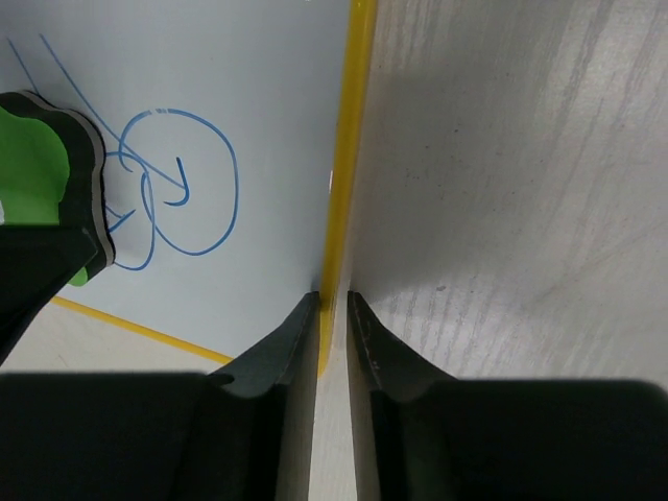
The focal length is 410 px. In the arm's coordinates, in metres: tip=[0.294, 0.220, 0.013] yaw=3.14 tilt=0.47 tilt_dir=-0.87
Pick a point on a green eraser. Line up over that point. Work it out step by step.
Green eraser: at (52, 150)
Spot straight below the gripper: (333, 300)
Error right in the image ≈ -0.091 m
Error up in the image ≈ 0.055 m
Image right, in the arm's axes = (cos(yaw), sin(yaw)) = (cos(3.14), sin(3.14)) = (-1.000, 0.002)
Image up, in the arm's axes = (-sin(yaw), cos(yaw)) = (-0.002, -1.000)
Move = error right × image right + error up × image up = -0.091 × (-1.000, 0.002) + 0.055 × (-0.002, -1.000) = (0.091, -0.055) m
New position = tip + move = (0.294, 0.220) + (0.091, -0.055) = (0.385, 0.165) m
Length of the move = √(0.091² + (-0.055)²) = 0.106 m
Lined up to begin with (within 0.02 m)? 0.106 ≥ 0.02, so no
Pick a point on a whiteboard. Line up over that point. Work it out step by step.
Whiteboard: at (210, 96)
Spot straight below the gripper: (333, 300)
Error right in the image ≈ -0.038 m
Error up in the image ≈ 0.071 m
Image right, in the arm's axes = (cos(yaw), sin(yaw)) = (cos(3.14), sin(3.14)) = (-1.000, 0.002)
Image up, in the arm's axes = (-sin(yaw), cos(yaw)) = (-0.002, -1.000)
Move = error right × image right + error up × image up = -0.038 × (-1.000, 0.002) + 0.071 × (-0.002, -1.000) = (0.038, -0.071) m
New position = tip + move = (0.294, 0.220) + (0.038, -0.071) = (0.332, 0.149) m
Length of the move = √(0.038² + (-0.071)²) = 0.081 m
Lined up to begin with (within 0.02 m)? 0.081 ≥ 0.02, so no
